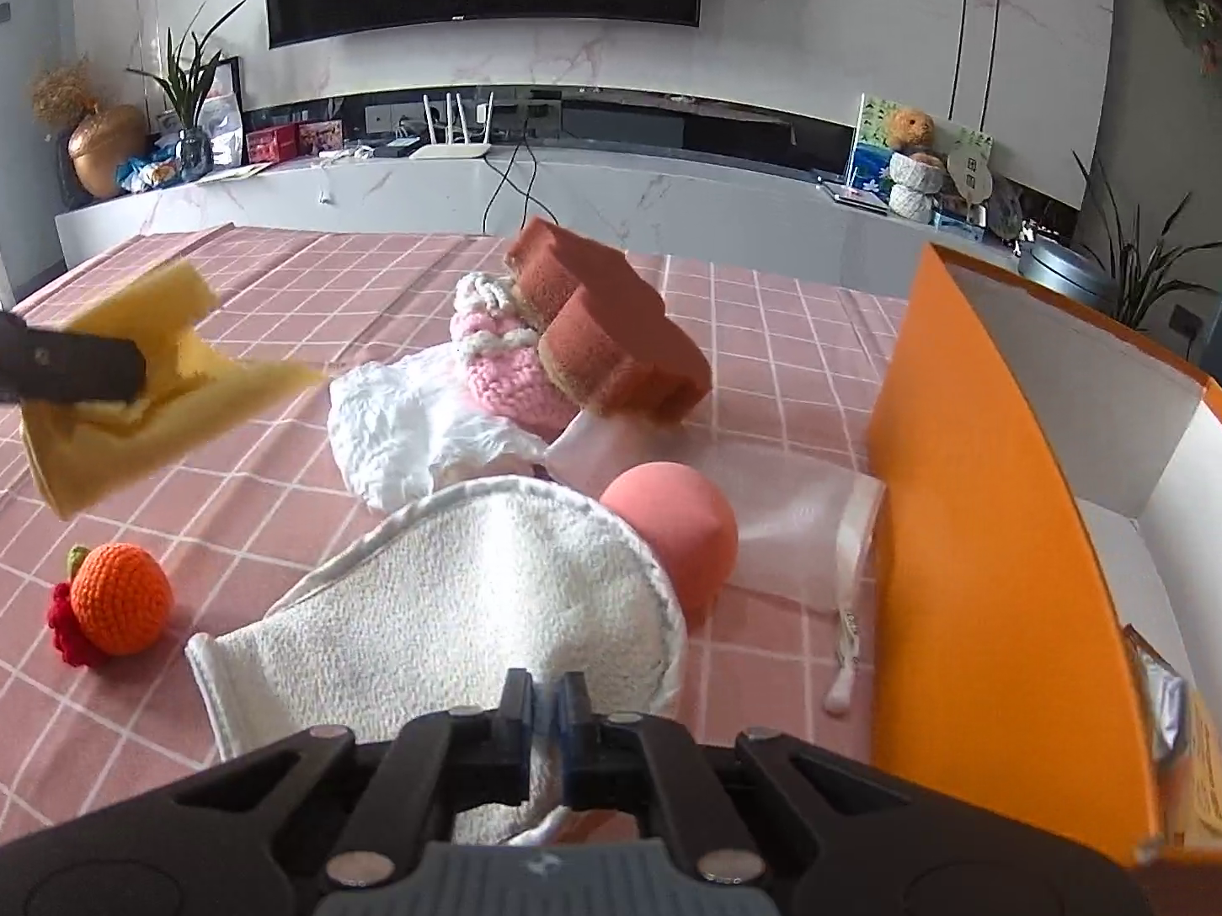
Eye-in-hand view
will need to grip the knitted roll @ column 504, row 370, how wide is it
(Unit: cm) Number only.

3.8

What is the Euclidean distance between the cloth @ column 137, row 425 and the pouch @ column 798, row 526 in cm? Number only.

23.3

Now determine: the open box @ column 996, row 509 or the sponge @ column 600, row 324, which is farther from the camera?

sponge

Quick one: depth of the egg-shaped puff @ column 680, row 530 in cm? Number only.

20.2

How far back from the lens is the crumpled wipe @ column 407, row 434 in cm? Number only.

27.2

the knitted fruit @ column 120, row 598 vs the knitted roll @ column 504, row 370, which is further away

knitted roll

